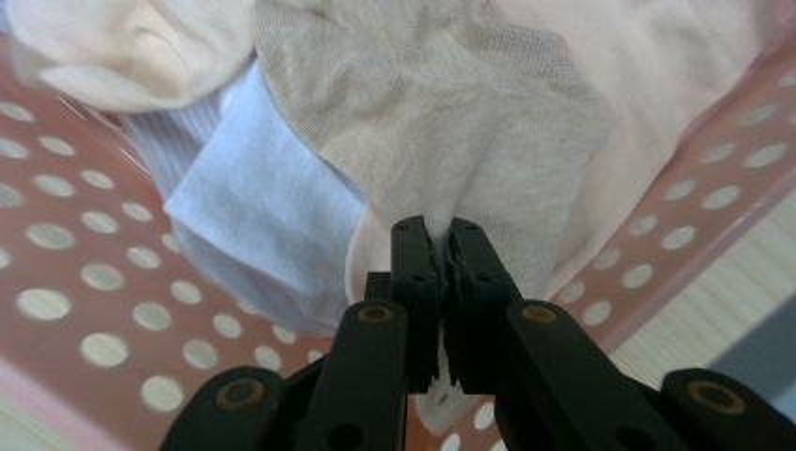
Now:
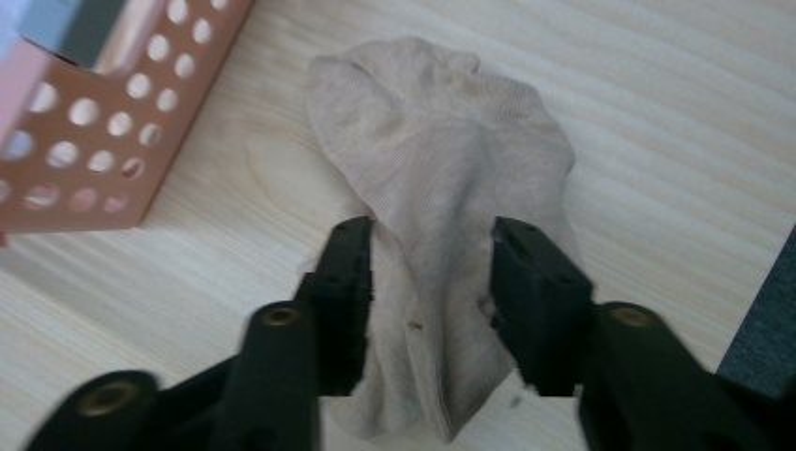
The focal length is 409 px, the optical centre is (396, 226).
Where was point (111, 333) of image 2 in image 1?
out of view
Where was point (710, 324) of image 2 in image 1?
out of view
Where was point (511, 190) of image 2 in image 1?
moved
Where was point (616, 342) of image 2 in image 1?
on the gripper
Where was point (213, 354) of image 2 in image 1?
out of view
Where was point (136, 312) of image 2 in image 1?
out of view
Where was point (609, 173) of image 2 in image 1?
out of view
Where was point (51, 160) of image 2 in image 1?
out of view
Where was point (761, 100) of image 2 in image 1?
out of view
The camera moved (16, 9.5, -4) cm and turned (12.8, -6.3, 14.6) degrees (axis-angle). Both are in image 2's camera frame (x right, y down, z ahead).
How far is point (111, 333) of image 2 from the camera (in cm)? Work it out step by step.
Match in image 1: out of view, so can't triangulate
Depth ≈ 18.2 cm
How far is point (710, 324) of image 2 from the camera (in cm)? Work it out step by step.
Match in image 1: out of view, so can't triangulate
Depth ≈ 15.7 cm
